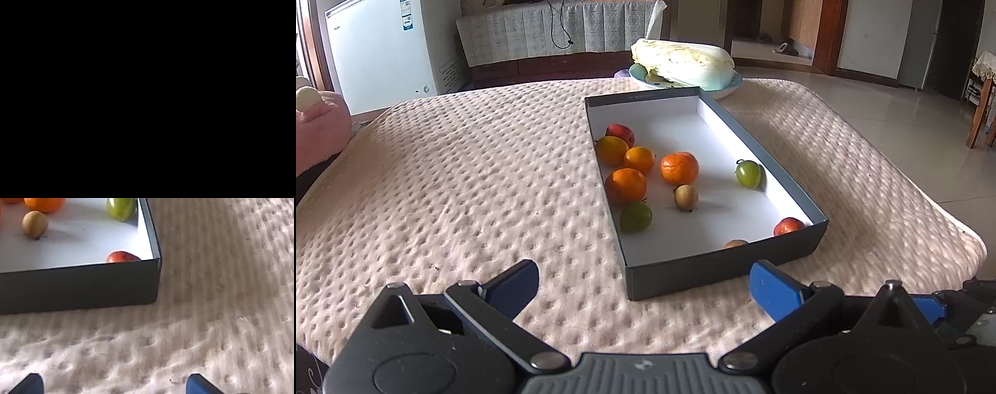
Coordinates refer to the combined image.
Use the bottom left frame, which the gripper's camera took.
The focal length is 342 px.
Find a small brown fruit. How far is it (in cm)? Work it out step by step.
Pixel: (34, 224)
Endpoints: (35, 210), (35, 239)
Size in the image = 239 - 210 = 29 px
Real size ≈ 2.5 cm
Distance = focal length * real size / size in the image = 342 * 2.5 / 29 = 29.5 cm
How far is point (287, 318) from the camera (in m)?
0.228
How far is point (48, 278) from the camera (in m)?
0.218
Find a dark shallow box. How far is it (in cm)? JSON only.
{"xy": [63, 290], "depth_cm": 22.8}
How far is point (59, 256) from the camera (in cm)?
28.4
